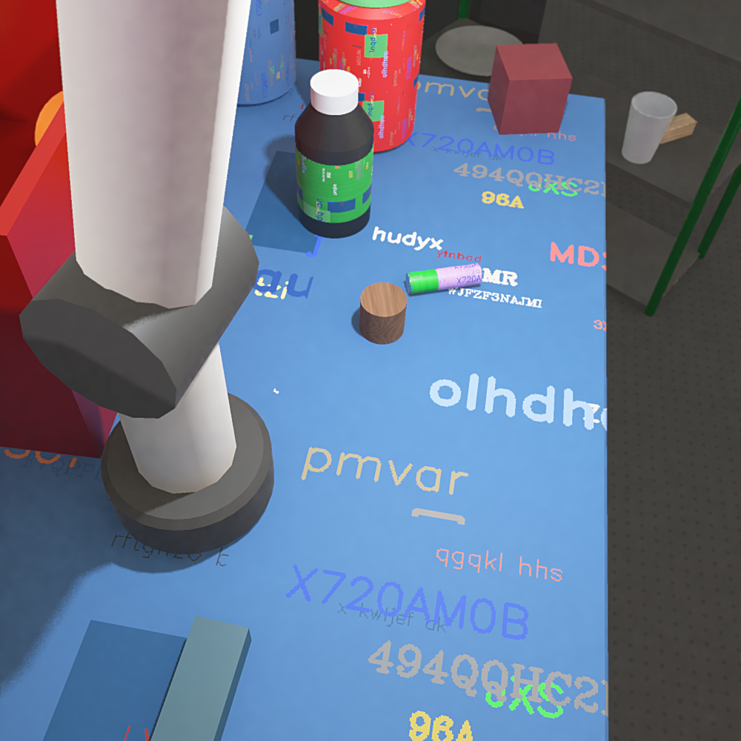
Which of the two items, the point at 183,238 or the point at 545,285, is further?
the point at 545,285

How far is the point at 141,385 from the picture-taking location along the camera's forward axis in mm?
319

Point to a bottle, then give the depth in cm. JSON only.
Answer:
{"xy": [334, 158], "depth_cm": 53.0}

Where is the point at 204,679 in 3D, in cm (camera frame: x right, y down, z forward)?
(-7.6, 14.2, 37.7)

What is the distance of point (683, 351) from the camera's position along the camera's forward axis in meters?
1.66

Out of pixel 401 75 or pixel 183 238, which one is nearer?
pixel 183 238

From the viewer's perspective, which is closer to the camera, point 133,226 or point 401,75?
point 133,226

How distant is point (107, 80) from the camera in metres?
0.22

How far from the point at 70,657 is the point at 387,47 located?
1.418ft

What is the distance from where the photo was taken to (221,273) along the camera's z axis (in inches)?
12.95

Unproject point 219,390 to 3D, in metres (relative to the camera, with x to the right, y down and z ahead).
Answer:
(-0.070, 0.009, 0.380)

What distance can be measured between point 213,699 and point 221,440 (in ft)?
0.39

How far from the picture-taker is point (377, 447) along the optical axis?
0.48 m

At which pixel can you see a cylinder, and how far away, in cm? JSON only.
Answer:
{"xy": [382, 313], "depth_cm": 50.7}

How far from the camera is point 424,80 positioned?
0.71 meters

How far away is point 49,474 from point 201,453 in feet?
0.39

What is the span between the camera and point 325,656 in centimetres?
40.2

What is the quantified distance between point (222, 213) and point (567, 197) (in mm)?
362

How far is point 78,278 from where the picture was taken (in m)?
0.30
